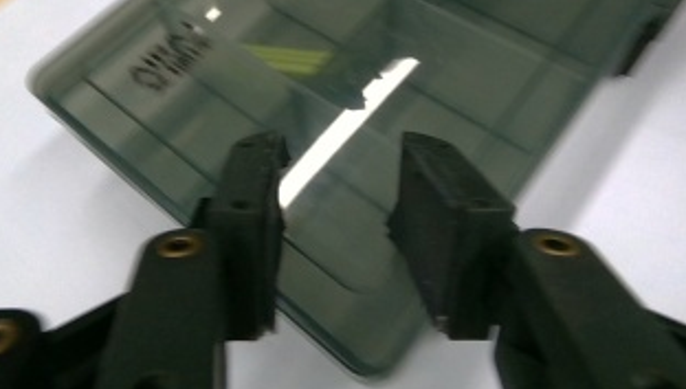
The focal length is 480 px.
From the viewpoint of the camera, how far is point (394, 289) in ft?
0.50

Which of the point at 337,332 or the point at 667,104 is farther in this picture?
the point at 667,104

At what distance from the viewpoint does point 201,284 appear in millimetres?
66

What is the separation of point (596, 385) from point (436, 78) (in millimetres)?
137

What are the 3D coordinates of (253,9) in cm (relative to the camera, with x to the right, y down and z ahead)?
(-4.0, -8.2, 20.7)

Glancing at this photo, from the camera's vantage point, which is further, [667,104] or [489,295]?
[667,104]

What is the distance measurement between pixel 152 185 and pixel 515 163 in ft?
0.40

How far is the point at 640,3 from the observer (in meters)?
0.15

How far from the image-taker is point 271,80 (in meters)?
0.14

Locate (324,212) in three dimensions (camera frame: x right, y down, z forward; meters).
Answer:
(-0.007, 0.006, 0.166)

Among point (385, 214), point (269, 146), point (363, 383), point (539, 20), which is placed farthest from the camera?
point (539, 20)

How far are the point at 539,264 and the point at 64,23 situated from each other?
0.754 feet

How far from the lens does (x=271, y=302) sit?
85 millimetres

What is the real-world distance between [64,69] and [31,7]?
11.0 cm

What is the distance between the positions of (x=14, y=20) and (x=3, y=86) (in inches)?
1.60

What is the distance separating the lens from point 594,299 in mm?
65

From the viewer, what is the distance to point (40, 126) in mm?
186

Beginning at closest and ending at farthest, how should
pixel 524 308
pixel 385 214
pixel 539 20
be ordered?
pixel 524 308, pixel 385 214, pixel 539 20

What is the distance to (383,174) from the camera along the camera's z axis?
17.0 centimetres

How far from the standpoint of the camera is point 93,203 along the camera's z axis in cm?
17.1

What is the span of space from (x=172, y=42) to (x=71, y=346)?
0.377ft

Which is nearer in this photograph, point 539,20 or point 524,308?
point 524,308

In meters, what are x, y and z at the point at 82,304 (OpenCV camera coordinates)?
(-0.087, 0.037, 0.155)
